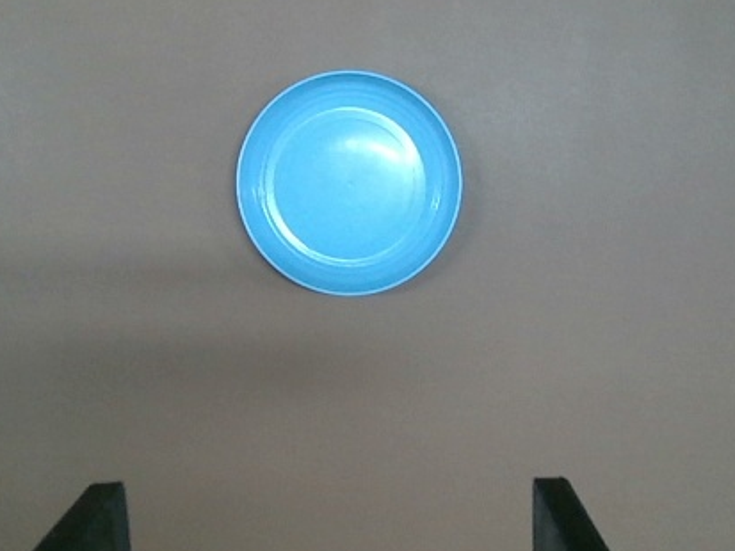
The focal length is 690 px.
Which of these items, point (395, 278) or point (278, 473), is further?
point (278, 473)

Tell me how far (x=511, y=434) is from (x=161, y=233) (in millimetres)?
377

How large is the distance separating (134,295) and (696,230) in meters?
0.523

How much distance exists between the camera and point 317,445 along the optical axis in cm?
66.1

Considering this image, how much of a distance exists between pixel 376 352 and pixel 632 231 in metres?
0.261

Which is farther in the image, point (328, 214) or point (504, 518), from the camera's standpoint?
point (504, 518)

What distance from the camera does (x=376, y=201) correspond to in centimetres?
62.1

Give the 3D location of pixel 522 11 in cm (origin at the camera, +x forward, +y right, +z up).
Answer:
(59.9, 13.8, 23.6)

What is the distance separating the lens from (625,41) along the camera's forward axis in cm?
60.1

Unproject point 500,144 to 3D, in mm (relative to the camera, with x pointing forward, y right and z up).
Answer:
(617, 121, 119)

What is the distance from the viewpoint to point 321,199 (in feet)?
2.039

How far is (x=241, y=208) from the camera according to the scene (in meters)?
0.605

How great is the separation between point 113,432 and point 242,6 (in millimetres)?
415

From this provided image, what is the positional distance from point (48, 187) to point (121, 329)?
0.146m

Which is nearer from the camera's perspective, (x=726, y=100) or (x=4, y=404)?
(x=726, y=100)

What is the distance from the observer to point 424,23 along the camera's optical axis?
23.70 inches

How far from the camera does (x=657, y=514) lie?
0.666 metres

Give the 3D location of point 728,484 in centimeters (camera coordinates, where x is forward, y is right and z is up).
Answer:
(66.1, 34.6, -20.0)

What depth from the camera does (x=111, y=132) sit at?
620mm

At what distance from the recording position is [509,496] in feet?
2.183

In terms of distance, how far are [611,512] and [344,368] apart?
0.958ft
